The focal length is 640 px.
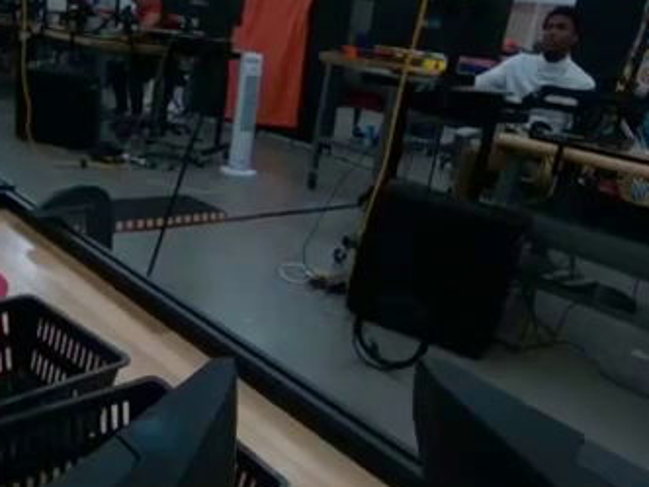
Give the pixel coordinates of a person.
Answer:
(544, 57)

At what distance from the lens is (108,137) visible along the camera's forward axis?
4.830 m

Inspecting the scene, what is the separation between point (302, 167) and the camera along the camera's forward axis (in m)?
5.241

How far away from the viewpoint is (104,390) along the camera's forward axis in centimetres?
32.8

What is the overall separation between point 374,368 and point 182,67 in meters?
3.608

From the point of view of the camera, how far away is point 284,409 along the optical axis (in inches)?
17.29

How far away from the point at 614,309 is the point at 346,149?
3.046 m

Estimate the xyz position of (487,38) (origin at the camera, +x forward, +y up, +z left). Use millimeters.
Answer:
(2744, 847, -666)

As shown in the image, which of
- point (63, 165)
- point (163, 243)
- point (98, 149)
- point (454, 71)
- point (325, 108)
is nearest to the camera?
point (454, 71)

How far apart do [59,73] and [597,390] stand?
395.7cm

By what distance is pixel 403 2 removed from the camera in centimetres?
285.6

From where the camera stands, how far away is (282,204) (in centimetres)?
416.9

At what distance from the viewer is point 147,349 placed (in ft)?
1.592

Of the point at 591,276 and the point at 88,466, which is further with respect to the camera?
the point at 591,276

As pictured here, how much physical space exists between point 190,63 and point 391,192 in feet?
10.364

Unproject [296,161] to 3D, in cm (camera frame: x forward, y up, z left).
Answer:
(542.1, 68.9, 25.4)

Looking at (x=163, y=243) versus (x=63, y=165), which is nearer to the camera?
(x=163, y=243)

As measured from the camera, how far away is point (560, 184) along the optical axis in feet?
9.628
